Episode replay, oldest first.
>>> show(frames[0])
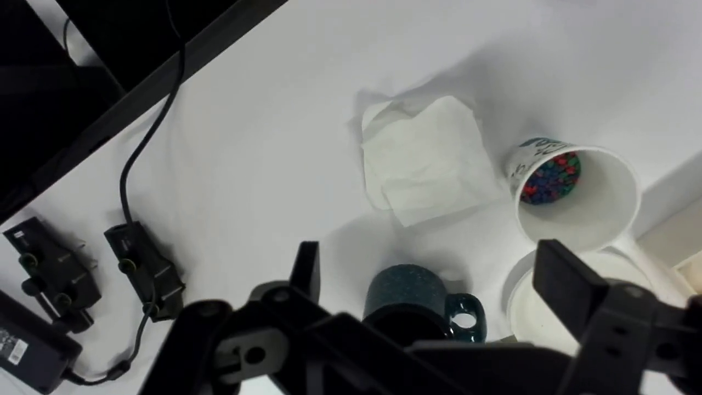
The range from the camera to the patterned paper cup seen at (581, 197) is 0.383 m.
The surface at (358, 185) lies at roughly 0.445 m from the camera.
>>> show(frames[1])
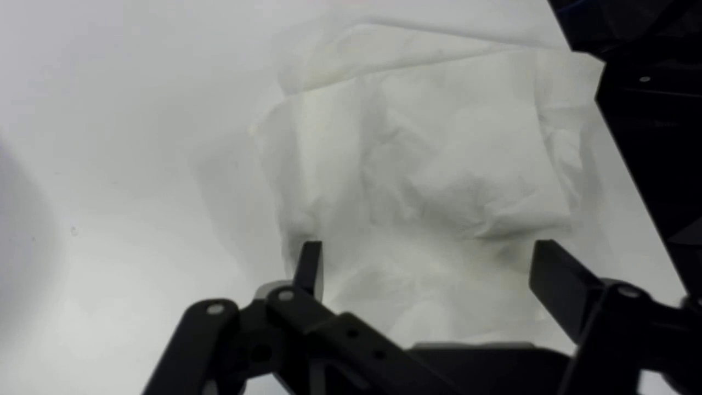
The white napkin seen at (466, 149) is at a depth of 0.167 m.
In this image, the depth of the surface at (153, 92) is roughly 0.161 m.
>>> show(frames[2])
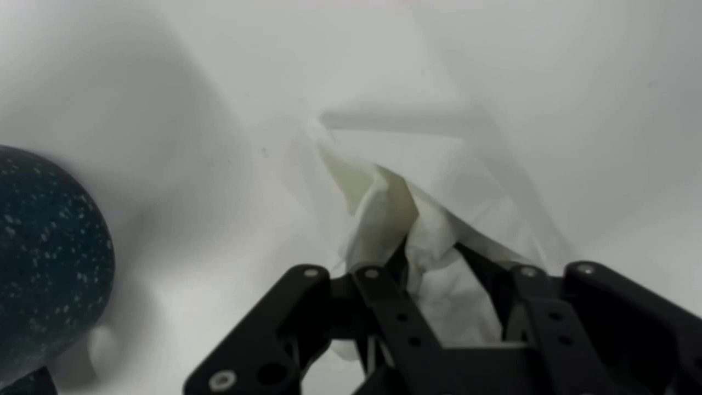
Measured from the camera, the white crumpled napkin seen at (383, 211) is 0.163 m away.
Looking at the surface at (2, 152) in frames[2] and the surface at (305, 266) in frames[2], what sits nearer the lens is the surface at (305, 266) in frames[2].
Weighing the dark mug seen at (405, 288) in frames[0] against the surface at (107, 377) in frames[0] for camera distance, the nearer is the dark mug seen at (405, 288) in frames[0].
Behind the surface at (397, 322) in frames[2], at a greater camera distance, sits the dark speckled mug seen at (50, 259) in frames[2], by 0.044 m.
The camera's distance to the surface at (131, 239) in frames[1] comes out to 0.166 m.
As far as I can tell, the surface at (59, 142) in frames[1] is 0.160 m from the camera.
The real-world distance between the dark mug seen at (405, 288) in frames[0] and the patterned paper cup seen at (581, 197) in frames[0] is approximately 0.191 m.
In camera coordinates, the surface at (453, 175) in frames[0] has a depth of 0.424 m.
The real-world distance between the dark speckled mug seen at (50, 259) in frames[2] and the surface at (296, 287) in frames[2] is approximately 0.091 m.
